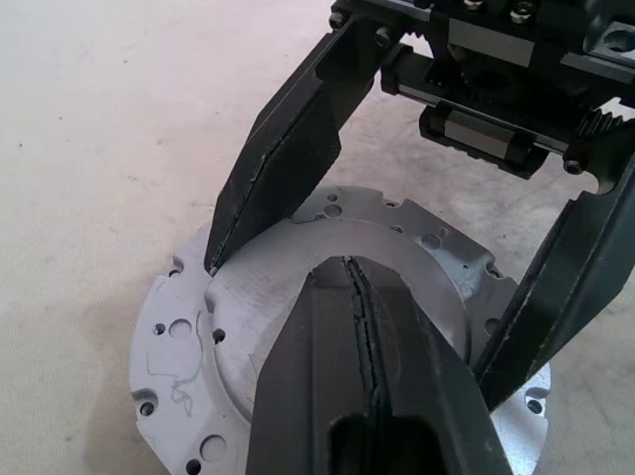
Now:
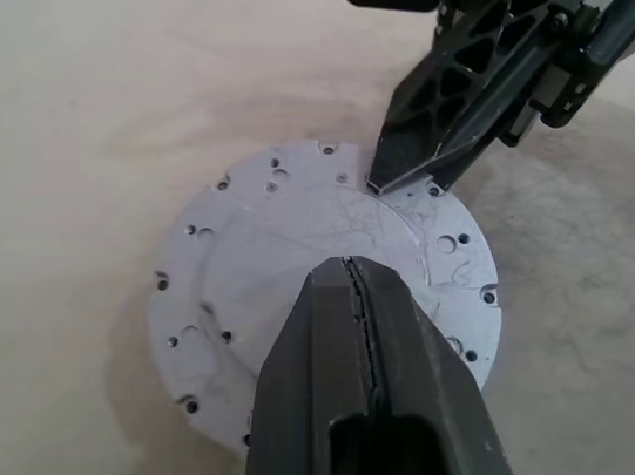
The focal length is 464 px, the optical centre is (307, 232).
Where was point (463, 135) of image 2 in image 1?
moved
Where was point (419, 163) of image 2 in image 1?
moved
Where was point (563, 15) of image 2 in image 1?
moved
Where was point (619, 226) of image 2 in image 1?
hidden
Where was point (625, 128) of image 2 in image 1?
hidden
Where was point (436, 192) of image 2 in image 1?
moved
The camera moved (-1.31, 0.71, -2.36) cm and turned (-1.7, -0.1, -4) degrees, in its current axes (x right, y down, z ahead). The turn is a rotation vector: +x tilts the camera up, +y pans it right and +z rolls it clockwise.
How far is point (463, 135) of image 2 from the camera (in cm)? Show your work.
In image 1: it moved, so can't triangulate
Depth ≈ 11.6 cm
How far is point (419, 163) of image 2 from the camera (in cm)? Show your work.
In image 1: it moved, so can't triangulate
Depth ≈ 11.8 cm
